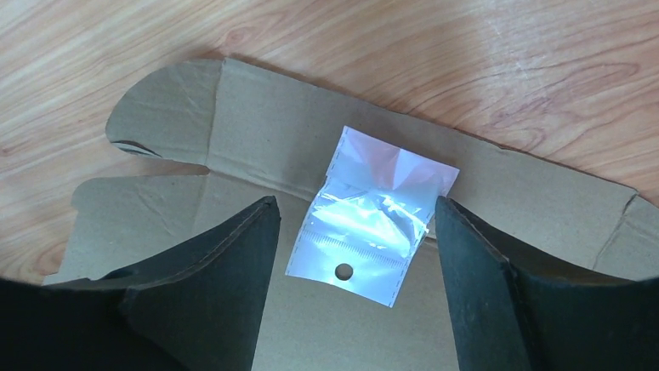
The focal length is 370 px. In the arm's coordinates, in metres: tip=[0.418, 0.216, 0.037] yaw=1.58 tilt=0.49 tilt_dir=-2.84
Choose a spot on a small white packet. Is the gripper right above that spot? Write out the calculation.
Small white packet: pixel (364, 228)
Where the gripper would land: (342, 208)
Offset right in the image ≈ 0.009 m
Offset up in the image ≈ -0.008 m
Image right, in the arm's axes = (cos(yaw), sin(yaw)) = (cos(1.58), sin(1.58)) = (-0.009, 1.000)
Image up, in the arm's axes = (-sin(yaw), cos(yaw)) = (-1.000, -0.009)
Move = offset right × image right + offset up × image up = 0.009 × (-0.009, 1.000) + (-0.008) × (-1.000, -0.009) = (0.008, 0.009) m
Goal = tip + move = (0.418, 0.216) + (0.008, 0.009) = (0.426, 0.225) m
Length of the move = √(0.008² + 0.009²) = 0.012 m
Lined up (within 0.02 m)? 0.012 < 0.02, so yes
